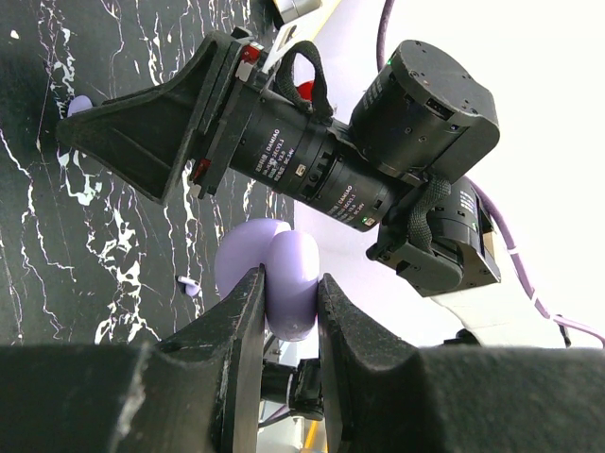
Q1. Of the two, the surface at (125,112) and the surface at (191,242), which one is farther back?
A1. surface at (191,242)

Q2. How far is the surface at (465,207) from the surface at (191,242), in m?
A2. 0.277

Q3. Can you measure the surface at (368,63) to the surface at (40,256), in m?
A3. 0.664

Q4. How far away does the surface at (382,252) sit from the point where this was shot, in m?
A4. 0.248

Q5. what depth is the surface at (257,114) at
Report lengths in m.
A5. 0.215

